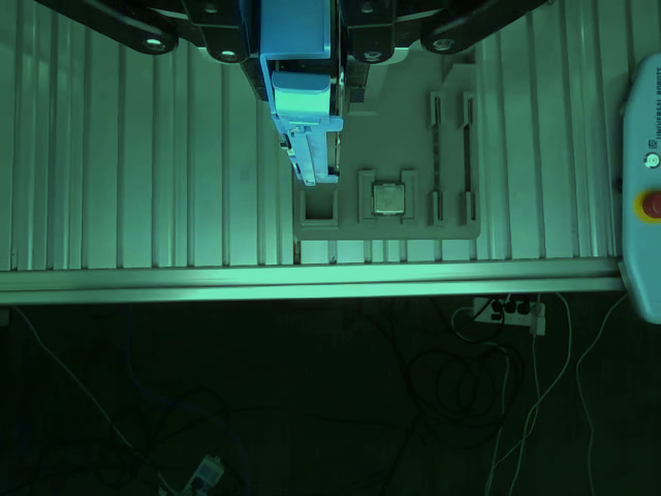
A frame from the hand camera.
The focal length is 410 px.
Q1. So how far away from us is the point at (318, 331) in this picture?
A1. 1.3 m.

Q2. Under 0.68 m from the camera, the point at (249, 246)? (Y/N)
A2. Y.

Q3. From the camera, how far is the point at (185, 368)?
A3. 1.3 m.

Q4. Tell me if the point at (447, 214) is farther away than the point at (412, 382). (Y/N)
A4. N.

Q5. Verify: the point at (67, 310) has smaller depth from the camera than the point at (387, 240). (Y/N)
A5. N.

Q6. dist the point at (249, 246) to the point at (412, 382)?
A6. 1.0 m.

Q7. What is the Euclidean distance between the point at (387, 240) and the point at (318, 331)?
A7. 0.9 m.

